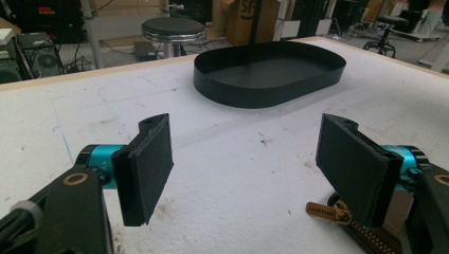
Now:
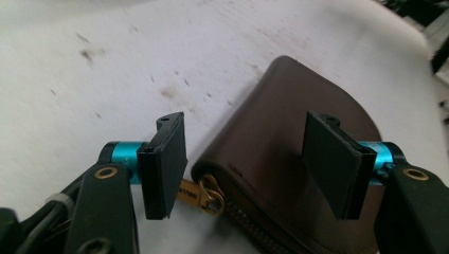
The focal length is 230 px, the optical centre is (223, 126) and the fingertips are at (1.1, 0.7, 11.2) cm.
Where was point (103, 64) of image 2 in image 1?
[272, 147]
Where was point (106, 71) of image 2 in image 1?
[273, 150]
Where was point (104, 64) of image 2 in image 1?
[272, 147]
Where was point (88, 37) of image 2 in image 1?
[263, 133]
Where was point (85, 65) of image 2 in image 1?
[263, 147]
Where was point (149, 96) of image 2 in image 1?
[297, 165]
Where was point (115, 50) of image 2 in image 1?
[277, 140]
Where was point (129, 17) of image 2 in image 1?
[281, 122]
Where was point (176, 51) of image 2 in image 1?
[310, 141]
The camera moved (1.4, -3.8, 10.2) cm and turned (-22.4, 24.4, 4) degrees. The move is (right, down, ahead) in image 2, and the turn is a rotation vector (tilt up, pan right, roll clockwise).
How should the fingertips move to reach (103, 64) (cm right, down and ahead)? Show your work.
Same point in image 1: (272, 147)
Lens distortion: small
Without the rotation = (272, 147) rotated by (22.4, -24.4, -4) degrees = (169, 53)
Disparity in x = 169 - 103 = 66 px
Pixels from centre = 169 - 223 = -54 px
Depth = (focal length * move right - pixels from centre * move ahead) / disparity = (230 * 1.4 - (-54) * 10.2) / 66 = (322 - (-550.8)) / 66 = 872.8 / 66 = 13.2 cm
Right of the camera = (x - centre x) * depth / focal length = (103 - 223) * 13.2 / 230 = -6.9 cm
Down from the camera = (y - centre y) * depth / focal length = (64 - 126) * 13.2 / 230 = -3.6 cm
From the fingertips = (right, down, depth) - fingertips = (-6.9, -3.6, 13.2) - (1.1, 0.7, 11.2) = (-8.0, -4.3, 2.0) cm
Is that point where the fingertips would close? no
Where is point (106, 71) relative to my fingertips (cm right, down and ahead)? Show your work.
Same point in image 1: (273, 150)
Lens distortion: small
Without the rotation = (273, 150) rotated by (22.4, -24.4, -4) degrees = (171, 57)
Disparity in x = 171 - 106 = 65 px
Pixels from centre = 171 - 223 = -52 px
Depth = (focal length * move right - pixels from centre * move ahead) / disparity = (230 * 1.4 - (-52) * 10.2) / 65 = (322 - (-530.4)) / 65 = 852.4 / 65 = 13.1 cm
Right of the camera = (x - centre x) * depth / focal length = (106 - 223) * 13.1 / 230 = -6.7 cm
Down from the camera = (y - centre y) * depth / focal length = (71 - 126) * 13.1 / 230 = -3.1 cm
From the fingertips = (right, down, depth) - fingertips = (-6.7, -3.1, 13.1) - (1.1, 0.7, 11.2) = (-7.8, -3.8, 1.9) cm
Is that point where the fingertips would close? no
